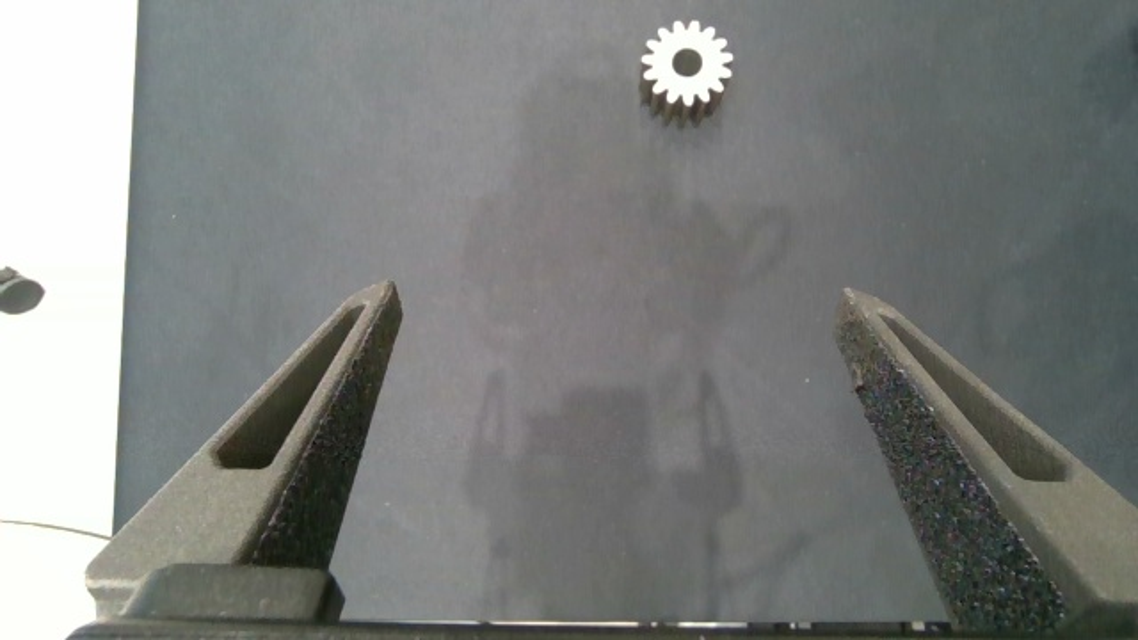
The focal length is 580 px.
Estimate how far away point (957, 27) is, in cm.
29.4
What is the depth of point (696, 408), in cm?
28.2
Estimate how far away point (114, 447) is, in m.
0.296
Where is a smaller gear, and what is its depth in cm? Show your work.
Pixel: (685, 73)
Opposite edges: (644, 56), (724, 88)
Apparent span = √((724 − 644)² + (88 − 56)²) = 86 px
Real span ≈ 4.1 cm
Depth = focal length × real span / apparent span = 580 × 4.1 / 86 = 27.7 cm
